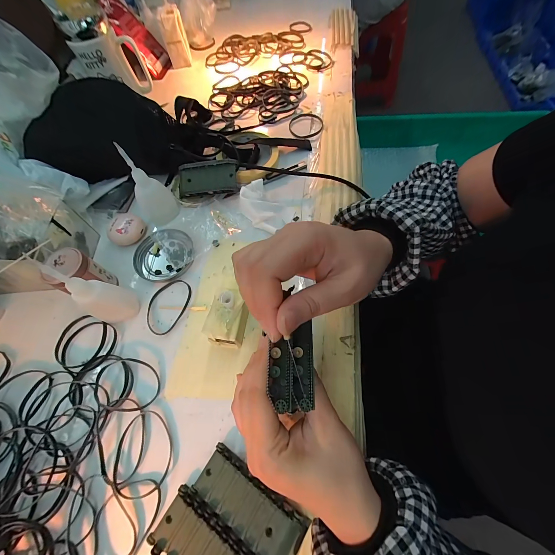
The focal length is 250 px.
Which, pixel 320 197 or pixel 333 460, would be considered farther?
pixel 320 197

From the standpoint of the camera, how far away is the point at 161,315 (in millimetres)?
303

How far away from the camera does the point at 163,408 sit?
10.13 inches

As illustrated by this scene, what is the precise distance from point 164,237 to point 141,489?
0.277 meters

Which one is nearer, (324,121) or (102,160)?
(102,160)

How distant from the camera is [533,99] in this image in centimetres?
154.5

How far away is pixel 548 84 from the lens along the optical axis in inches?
60.51

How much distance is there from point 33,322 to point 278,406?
338 millimetres

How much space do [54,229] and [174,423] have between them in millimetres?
261

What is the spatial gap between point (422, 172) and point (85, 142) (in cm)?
46.4

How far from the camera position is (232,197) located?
380 mm

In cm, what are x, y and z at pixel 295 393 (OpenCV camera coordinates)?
(1.3, 8.1, 17.5)

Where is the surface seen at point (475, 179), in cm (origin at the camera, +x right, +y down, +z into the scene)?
(20.9, -10.4, 26.4)

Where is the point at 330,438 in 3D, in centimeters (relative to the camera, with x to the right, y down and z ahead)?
(3.7, 11.1, 17.2)

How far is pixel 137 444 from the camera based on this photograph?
0.245m

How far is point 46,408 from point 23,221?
21.2cm

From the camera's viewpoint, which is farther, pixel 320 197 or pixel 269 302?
pixel 320 197

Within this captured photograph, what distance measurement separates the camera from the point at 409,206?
271 millimetres

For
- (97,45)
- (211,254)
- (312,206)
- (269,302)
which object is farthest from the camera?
(97,45)

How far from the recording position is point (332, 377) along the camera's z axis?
10.29 inches

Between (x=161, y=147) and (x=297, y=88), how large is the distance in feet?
1.009

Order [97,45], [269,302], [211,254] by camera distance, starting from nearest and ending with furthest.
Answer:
[269,302], [211,254], [97,45]

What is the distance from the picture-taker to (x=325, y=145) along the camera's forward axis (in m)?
0.415
